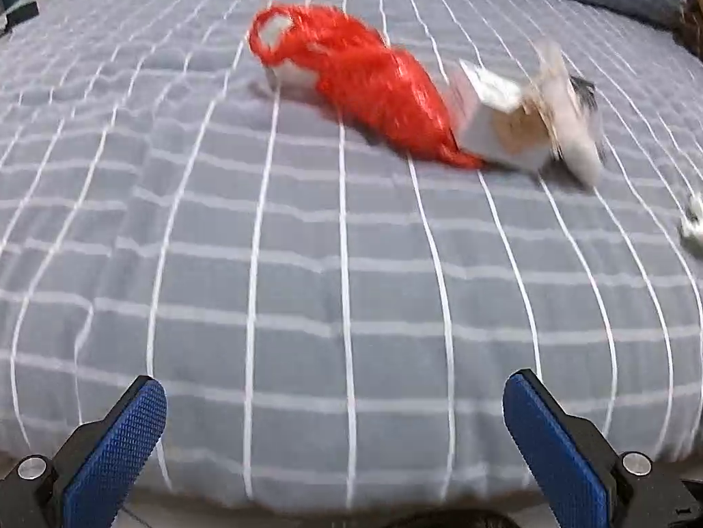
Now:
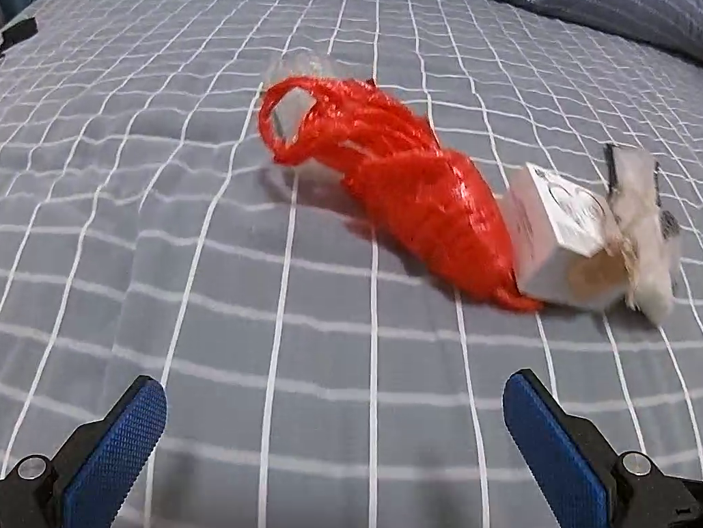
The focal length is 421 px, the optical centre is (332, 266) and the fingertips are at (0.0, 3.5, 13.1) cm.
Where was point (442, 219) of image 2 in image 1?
[391, 94]
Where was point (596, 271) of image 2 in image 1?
[519, 126]
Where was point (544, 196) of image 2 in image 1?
[471, 77]
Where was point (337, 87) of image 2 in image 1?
[308, 11]
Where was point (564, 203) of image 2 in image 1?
[490, 84]
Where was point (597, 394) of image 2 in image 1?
[536, 226]
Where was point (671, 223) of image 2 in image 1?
[588, 100]
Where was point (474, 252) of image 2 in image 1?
[417, 117]
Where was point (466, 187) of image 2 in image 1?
[406, 68]
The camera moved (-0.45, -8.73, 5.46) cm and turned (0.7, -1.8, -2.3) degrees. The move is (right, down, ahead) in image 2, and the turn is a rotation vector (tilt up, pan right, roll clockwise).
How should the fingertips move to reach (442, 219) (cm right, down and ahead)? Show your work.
Match in image 1: (391, 94)
Lens distortion: too large to triangulate
Depth by eye ≈ 21.3 cm
Right of the camera = (x - centre x) · depth / focal length = (442 - 332) · 21.3 / 421 = 5.6 cm
Down from the camera = (y - centre y) · depth / focal length = (219 - 266) · 21.3 / 421 = -2.4 cm
From the fingertips = (right, down, depth) - fingertips = (5.6, -2.4, 21.3) - (0.0, 3.5, 13.1) = (5.6, -5.9, 8.2) cm
Between the fingers? no
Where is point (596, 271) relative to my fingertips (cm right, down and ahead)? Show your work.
Match in image 1: (519, 126)
Lens distortion: too large to triangulate
Depth by eye ≈ 19.1 cm
Right of the camera ≈ 14.0 cm
Down from the camera ≈ 0.3 cm
From the fingertips = (right, down, depth) - fingertips = (14.0, 0.3, 19.1) - (0.0, 3.5, 13.1) = (14.0, -3.2, 6.0) cm
Between the fingers? no
